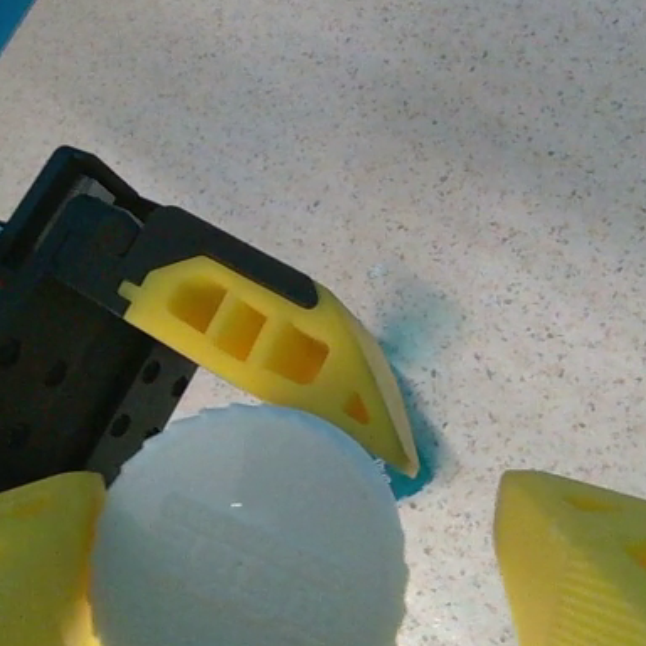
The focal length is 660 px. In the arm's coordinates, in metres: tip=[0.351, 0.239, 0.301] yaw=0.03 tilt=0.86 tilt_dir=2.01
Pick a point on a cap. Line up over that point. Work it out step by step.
Cap: pixel (248, 539)
Where the gripper would land: (301, 503)
Offset right in the picture ≈ -0.001 m
Offset up in the picture ≈ -0.003 m
Picture right, in the arm's axes = (cos(yaw), sin(yaw)) = (cos(0.03), sin(0.03)) = (1.000, 0.030)
Picture up, in the arm's axes = (-sin(yaw), cos(yaw)) = (-0.030, 1.000)
Move = offset right * picture right + offset up * picture up = -0.001 * (1.000, 0.030) + (-0.003) * (-0.030, 1.000) = (-0.001, -0.003) m
Target = tip + move = (0.351, 0.239) + (-0.001, -0.003) = (0.350, 0.236) m
Distance to move = sqrt((-0.001)^2 + (-0.003)^2) = 0.003 m
Already lined up (within 0.02 m)? 0.003 < 0.02, so yes
